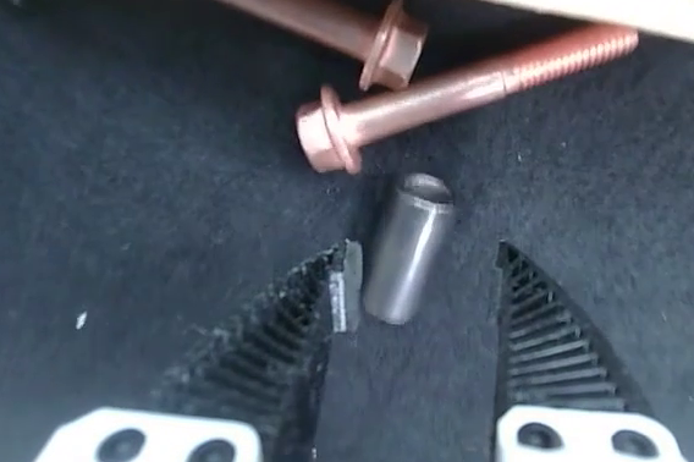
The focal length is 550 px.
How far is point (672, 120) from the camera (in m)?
0.136
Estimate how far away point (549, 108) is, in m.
0.136
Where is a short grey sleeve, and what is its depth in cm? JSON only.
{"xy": [408, 247], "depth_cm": 14.4}
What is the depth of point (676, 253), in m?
0.149
